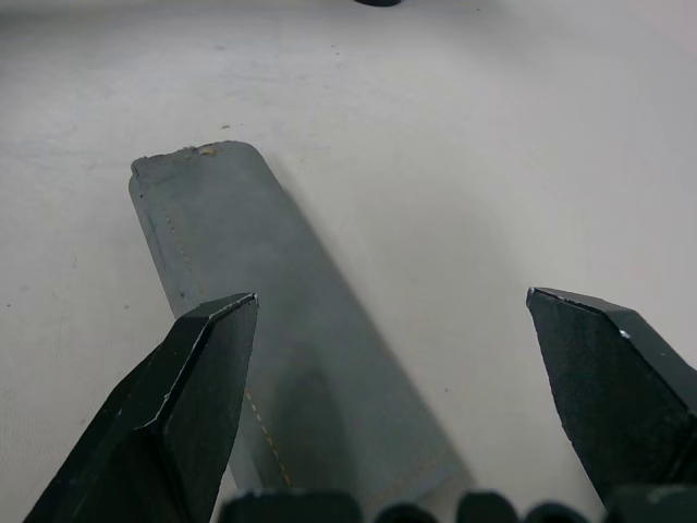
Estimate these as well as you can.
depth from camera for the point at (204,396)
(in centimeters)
Approximately 6.5 centimeters.
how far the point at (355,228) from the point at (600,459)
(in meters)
0.092 meters or so.
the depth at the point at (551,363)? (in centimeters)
The point at (551,363) sits about 8.3 centimeters away.
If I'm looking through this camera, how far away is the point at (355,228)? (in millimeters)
Roughly 141 millimeters from the viewpoint.
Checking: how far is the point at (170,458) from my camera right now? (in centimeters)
It's about 5.6 centimeters away.
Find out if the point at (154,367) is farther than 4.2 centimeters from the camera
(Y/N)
Y.
